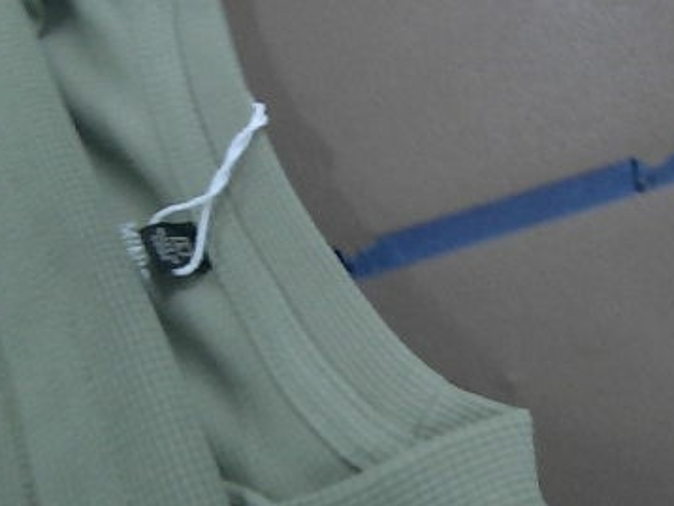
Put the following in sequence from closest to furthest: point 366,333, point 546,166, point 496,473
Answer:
point 496,473
point 366,333
point 546,166

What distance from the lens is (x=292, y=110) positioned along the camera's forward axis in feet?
0.795

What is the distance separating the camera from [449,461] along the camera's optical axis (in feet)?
0.552

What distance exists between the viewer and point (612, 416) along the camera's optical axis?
0.660ft

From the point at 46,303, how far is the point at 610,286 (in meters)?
0.136

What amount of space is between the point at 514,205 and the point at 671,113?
0.161ft

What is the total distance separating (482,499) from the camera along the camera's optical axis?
0.165m

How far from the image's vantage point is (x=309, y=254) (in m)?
0.215

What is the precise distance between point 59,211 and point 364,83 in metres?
0.086

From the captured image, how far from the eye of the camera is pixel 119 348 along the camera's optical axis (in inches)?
8.04

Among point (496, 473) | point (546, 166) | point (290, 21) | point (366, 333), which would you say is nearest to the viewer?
point (496, 473)

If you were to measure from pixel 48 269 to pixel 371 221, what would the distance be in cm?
7.9

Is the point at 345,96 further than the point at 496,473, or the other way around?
the point at 345,96

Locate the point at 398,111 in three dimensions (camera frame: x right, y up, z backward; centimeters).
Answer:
(1.7, 3.9, -23.7)

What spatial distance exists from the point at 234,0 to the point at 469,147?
0.084m

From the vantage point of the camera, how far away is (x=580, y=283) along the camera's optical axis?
21.3cm

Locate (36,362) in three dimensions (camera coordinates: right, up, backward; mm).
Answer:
(-69, -25, -211)

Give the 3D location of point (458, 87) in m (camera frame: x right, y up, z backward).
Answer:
(0.033, 0.045, -0.236)

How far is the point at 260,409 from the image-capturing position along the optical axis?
0.665 feet

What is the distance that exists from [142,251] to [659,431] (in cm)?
13.3

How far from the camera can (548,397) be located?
8.08 inches

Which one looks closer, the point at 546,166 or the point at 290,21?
the point at 546,166

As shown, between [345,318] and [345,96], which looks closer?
[345,318]
